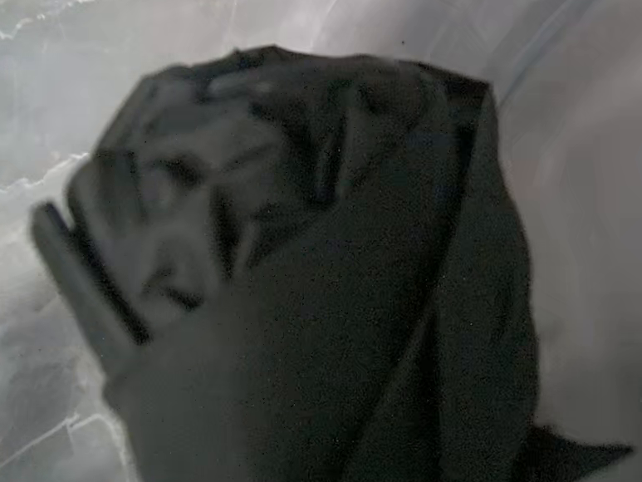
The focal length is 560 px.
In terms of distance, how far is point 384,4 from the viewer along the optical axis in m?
0.17

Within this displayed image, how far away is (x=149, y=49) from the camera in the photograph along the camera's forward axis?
23.3 cm

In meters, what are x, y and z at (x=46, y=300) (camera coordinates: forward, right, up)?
(0.254, -0.119, -0.024)

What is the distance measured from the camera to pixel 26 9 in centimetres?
30.0

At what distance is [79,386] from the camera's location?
23.4 cm

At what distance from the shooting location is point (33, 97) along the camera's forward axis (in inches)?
11.17

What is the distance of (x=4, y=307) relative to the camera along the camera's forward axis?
275mm

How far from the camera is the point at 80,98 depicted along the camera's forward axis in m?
0.26

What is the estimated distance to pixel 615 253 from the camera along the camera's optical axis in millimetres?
122

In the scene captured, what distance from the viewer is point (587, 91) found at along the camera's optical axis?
0.13 m

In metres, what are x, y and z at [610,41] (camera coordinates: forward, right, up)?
(0.128, 0.069, 0.044)
